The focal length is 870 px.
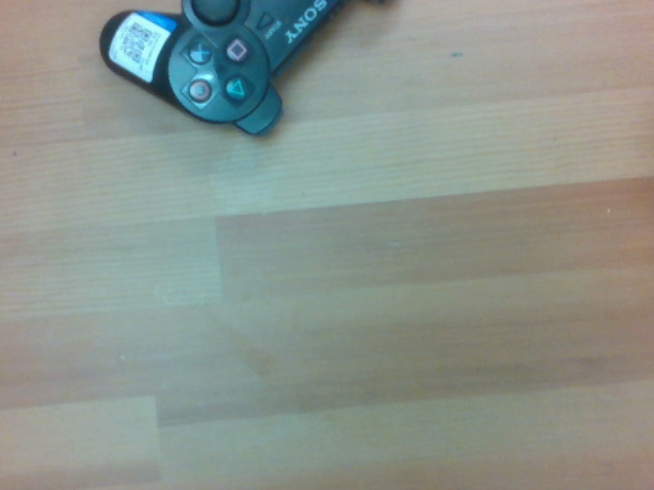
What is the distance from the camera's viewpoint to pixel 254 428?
0.423 m

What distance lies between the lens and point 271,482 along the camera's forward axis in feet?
1.387

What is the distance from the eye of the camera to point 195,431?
0.422 meters

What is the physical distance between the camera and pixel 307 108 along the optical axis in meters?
0.425

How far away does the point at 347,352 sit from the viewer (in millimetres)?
424

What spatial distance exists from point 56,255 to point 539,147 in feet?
0.785

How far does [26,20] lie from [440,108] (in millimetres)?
203

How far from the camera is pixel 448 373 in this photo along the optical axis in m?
0.425

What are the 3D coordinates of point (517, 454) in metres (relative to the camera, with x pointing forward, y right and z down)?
(0.425, 0.092, 0.102)

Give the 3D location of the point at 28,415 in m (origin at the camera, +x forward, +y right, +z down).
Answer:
(0.421, -0.145, 0.083)

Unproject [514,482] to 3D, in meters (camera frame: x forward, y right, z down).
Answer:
(0.425, 0.091, 0.115)

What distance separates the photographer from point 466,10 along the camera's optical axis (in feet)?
1.404

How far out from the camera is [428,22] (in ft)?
1.402

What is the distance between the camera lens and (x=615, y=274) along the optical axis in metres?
0.427

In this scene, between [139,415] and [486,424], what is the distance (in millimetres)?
169

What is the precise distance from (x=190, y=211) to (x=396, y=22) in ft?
0.443

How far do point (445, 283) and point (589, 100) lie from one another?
0.112 meters

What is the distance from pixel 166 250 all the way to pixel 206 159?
48mm
